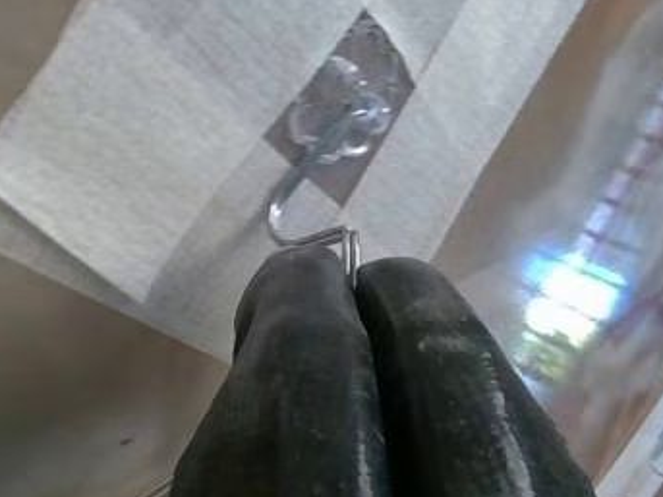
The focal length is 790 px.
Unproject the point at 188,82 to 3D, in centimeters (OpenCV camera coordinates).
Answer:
(-2.1, -2.4, 11.0)

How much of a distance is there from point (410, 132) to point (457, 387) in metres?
0.089

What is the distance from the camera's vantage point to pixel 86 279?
4.42 inches

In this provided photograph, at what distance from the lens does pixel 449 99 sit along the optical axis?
0.153 meters

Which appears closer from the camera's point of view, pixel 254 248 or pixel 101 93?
pixel 101 93

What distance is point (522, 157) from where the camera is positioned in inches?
7.19

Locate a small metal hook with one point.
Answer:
(275, 211)

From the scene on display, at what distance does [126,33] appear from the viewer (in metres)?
0.101

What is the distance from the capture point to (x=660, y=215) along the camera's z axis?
26.6cm

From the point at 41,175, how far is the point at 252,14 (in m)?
0.038

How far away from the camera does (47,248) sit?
106 mm

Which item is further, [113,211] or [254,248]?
[254,248]

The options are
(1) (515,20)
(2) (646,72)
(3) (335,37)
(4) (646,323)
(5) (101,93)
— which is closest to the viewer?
(5) (101,93)

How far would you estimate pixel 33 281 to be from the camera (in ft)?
0.351

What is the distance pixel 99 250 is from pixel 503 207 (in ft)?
0.348

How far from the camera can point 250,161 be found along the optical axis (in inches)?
4.89

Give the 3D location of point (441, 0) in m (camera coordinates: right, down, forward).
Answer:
(0.019, -0.044, 0.139)

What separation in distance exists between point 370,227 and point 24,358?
0.070m
